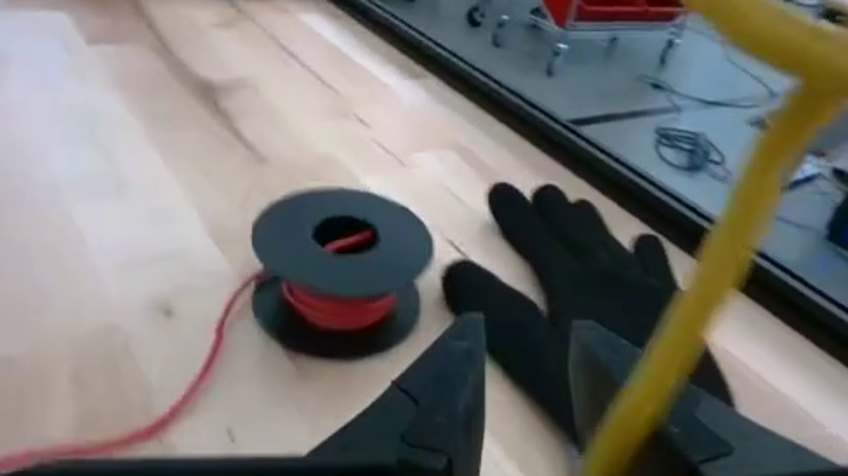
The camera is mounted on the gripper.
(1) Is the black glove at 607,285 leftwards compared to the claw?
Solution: Nope
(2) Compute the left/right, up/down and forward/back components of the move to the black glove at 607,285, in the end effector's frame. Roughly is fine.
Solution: 5 cm right / 5 cm down / 14 cm forward
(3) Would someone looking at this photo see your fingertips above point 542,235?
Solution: Nope
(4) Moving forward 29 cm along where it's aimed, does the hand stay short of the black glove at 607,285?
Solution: Nope
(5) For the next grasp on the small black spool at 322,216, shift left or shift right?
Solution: Left
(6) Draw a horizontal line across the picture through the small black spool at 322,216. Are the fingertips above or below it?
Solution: Below
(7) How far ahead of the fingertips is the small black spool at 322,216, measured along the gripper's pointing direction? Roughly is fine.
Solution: 11 cm
